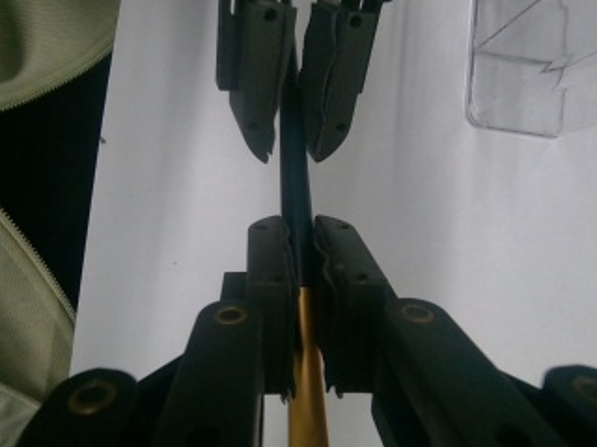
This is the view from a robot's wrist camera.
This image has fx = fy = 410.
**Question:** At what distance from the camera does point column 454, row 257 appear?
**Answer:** 232 millimeters

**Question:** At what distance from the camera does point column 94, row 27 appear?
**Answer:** 267 millimeters

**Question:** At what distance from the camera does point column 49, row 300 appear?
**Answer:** 234 millimeters

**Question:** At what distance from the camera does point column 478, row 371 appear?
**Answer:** 56 millimeters

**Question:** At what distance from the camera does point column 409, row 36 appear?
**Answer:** 234 millimeters

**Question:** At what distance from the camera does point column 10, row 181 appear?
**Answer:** 212 millimeters

